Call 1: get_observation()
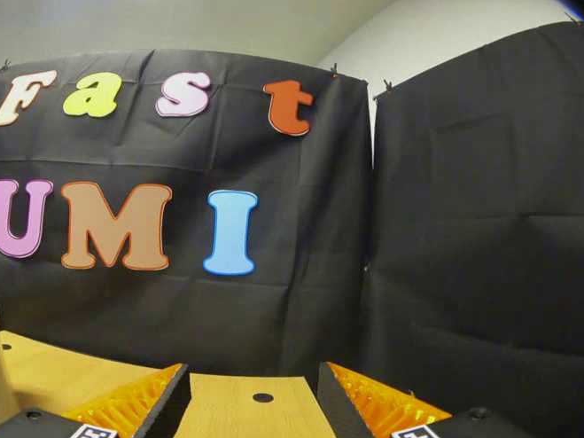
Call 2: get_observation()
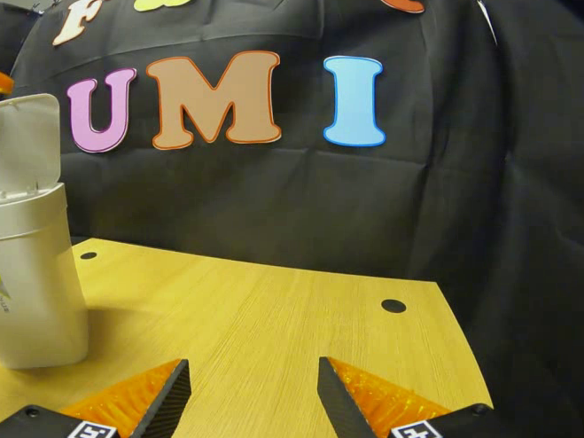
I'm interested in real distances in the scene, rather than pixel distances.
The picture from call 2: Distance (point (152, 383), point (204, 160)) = 74.9cm.
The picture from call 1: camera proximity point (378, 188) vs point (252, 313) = Point (252, 313).
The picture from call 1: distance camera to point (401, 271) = 85.8cm.
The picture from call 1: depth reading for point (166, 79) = 99.4cm.
